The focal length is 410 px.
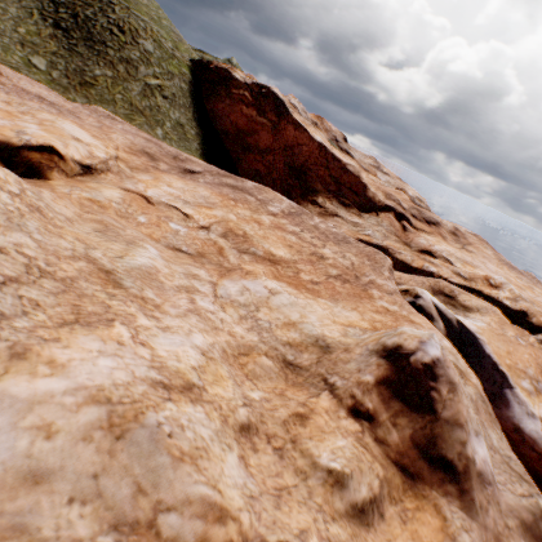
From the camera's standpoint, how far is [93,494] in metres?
7.78

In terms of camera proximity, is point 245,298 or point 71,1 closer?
point 245,298

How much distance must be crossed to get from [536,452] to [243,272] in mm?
14950

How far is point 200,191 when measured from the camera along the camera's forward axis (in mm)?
25191

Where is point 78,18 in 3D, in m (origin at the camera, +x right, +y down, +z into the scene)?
(-16.73, -22.04, 35.00)

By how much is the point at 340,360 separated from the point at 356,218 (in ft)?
89.3

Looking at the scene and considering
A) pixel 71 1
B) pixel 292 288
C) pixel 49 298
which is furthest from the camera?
pixel 71 1

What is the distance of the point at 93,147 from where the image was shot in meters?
22.4

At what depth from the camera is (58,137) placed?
20808 millimetres

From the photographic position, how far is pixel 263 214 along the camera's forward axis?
2493cm

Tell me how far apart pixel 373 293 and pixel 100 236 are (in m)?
13.2

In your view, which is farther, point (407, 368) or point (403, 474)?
point (407, 368)

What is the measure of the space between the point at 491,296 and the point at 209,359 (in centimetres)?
2788

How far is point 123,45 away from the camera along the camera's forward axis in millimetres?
36211

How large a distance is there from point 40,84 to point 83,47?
28.3 ft

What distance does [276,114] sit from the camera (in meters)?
40.0

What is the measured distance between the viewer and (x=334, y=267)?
22280 mm

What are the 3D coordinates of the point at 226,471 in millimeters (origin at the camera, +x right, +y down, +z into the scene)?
(-950, 4371, 9559)

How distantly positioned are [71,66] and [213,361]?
30.3 meters

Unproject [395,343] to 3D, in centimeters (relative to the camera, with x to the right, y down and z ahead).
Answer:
(448, 255, 1481)

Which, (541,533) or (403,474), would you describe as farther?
(541,533)

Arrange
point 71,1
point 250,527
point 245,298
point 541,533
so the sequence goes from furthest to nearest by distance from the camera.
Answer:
point 71,1 > point 245,298 > point 541,533 > point 250,527

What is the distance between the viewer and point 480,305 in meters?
25.2
